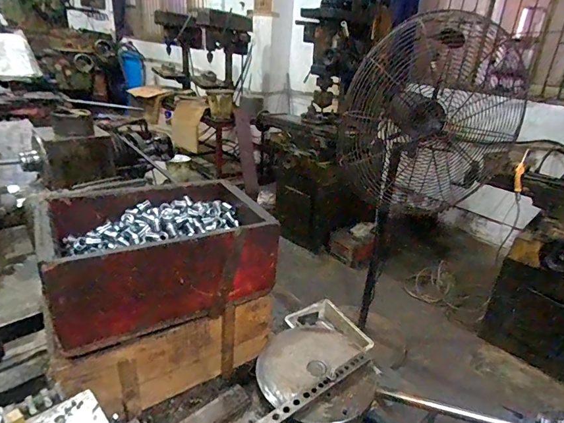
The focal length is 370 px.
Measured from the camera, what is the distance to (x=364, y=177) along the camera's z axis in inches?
97.11

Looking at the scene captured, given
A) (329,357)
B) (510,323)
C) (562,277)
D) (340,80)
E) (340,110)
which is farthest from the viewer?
(340,110)

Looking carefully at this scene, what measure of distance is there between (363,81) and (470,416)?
1043 millimetres

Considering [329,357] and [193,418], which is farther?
[329,357]

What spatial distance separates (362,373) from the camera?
58.1 cm

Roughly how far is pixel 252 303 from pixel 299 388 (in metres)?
0.194

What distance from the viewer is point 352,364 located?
1.921 ft

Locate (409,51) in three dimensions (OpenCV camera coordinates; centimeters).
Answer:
(45.2, -56.5, 127.0)

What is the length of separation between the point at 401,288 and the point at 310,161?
105.4 centimetres

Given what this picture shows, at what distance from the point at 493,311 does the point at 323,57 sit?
5.867 ft

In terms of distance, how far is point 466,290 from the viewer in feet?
7.498

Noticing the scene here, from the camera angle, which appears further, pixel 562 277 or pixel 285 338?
pixel 562 277

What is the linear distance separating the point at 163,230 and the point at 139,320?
0.161m

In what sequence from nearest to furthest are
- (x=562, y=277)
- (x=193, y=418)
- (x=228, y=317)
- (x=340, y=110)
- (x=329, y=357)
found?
1. (x=193, y=418)
2. (x=329, y=357)
3. (x=228, y=317)
4. (x=562, y=277)
5. (x=340, y=110)

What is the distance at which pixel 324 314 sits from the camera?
893mm

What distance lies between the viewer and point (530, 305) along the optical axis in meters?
1.754

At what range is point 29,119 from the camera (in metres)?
2.478

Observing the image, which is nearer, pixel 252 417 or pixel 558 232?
pixel 252 417

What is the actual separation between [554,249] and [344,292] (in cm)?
122.0

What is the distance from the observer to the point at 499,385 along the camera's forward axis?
1.644 meters

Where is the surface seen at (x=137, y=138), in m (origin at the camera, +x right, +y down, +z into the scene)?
(-0.499, -0.255, 1.355)

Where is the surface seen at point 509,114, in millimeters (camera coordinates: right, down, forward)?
(751, -322, 1154)

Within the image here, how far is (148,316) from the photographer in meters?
0.603
